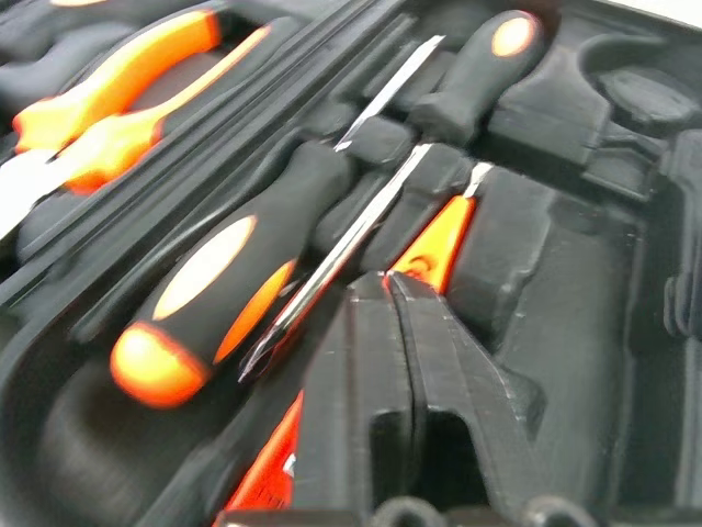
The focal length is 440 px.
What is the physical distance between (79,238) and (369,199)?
7.6 centimetres

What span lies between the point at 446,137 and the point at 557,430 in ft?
0.30

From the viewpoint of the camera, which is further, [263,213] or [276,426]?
[263,213]

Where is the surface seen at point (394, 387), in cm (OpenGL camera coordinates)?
(0.7, -1.9, -6.5)

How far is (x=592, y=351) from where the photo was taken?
0.12 metres

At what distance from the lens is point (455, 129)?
13.9 cm

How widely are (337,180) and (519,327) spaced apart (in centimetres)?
6.6

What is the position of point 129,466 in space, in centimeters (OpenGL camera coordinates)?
(-4.6, -4.3, -9.0)

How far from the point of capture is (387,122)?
5.52 inches

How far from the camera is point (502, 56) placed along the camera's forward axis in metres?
0.16

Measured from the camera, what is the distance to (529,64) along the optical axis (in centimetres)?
16.3

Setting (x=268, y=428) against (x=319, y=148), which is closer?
(x=268, y=428)

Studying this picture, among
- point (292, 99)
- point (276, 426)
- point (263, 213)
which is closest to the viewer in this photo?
point (276, 426)

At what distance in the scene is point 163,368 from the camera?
0.10m

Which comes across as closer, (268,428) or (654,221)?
(268,428)

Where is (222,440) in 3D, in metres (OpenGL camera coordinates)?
(-0.027, -0.038, -0.093)

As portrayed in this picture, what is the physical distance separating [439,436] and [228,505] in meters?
0.05

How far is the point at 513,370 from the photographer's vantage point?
0.11 m

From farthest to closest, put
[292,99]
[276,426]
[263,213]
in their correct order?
[292,99] > [263,213] > [276,426]

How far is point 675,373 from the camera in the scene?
0.322 feet

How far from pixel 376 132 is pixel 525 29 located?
3.33 inches

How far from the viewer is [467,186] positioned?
5.11 inches

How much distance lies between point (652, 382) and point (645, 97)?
11.4 centimetres
